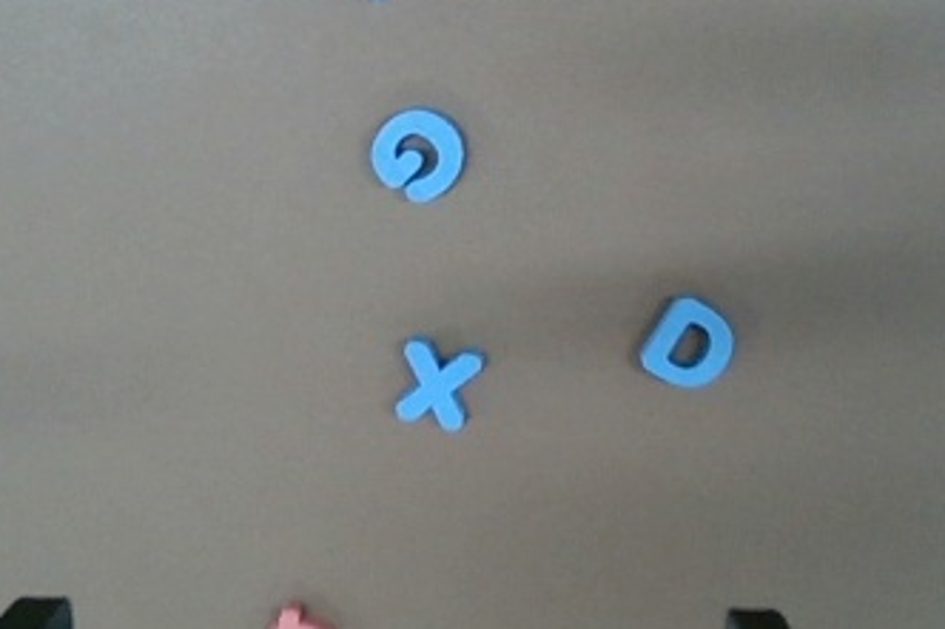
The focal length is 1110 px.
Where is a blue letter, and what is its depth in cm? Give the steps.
Position in the image: (684, 314)
Edge pixels: (669, 381), (713, 311)
Span in pixels = √((713 - 669)² + (381 - 311)²) = 83 px
Physical span ≈ 3.1 cm
Distance = focal length × physical span / span in pixels = 1110 × 3.1 / 83 = 41.5 cm
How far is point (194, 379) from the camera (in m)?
0.423
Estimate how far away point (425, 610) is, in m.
0.443
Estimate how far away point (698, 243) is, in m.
0.408
